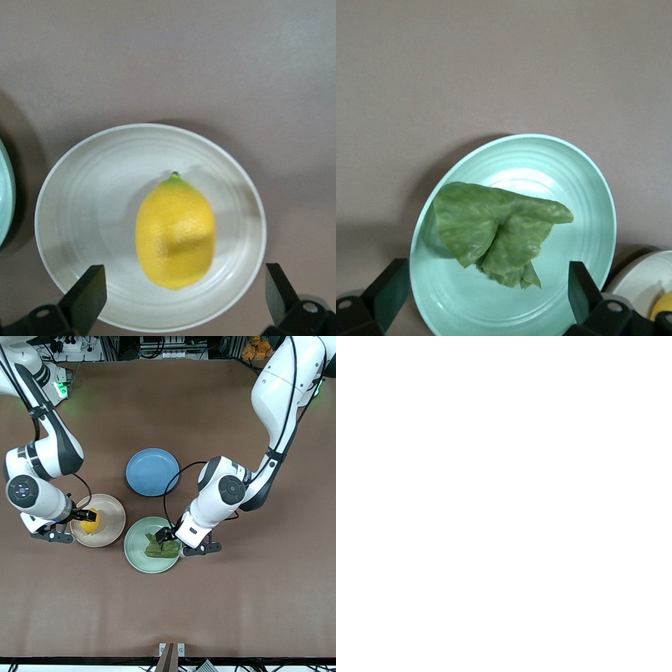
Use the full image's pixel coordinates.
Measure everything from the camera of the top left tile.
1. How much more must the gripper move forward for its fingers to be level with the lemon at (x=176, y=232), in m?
0.030 m
